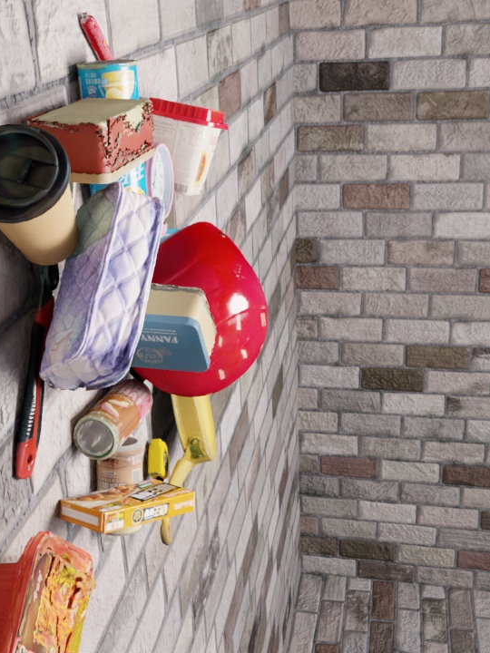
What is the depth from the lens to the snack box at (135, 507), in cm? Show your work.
Edge pixels: (63, 519), (194, 490)
Physical size across the line of sight ≈ 15.6 cm
Size in pixels = √((194 - 63)² + (519 - 490)²) = 134 px
Focal length ≈ 830 px
Depth = focal length · physical size / size in pixels = 830 · 15.6 / 134 = 96.6 cm
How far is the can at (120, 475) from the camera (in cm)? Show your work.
Edge pixels: (130, 436), (124, 535)
Physical size across the line of sight ≈ 12.6 cm
Size in pixels = √((130 - 124)² + (535 - 436)²) = 99 px
Depth = focal length · physical size / size in pixels = 830 · 12.6 / 99 = 105.6 cm
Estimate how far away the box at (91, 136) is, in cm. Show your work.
Edge pixels: (27, 123), (153, 123)
Physical size across the line of sight ≈ 12.8 cm
Size in pixels = 153 - 27 = 126 px
Depth = focal length · physical size / size in pixels = 830 · 12.8 / 126 = 84.3 cm
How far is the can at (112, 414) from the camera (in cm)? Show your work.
Edge pixels: (80, 452), (146, 386)
Physical size across the line of sight ≈ 11.6 cm
Size in pixels = √((146 - 80)² + (452 - 386)²) = 93 px
Depth = focal length · physical size / size in pixels = 830 · 11.6 / 93 = 103.5 cm
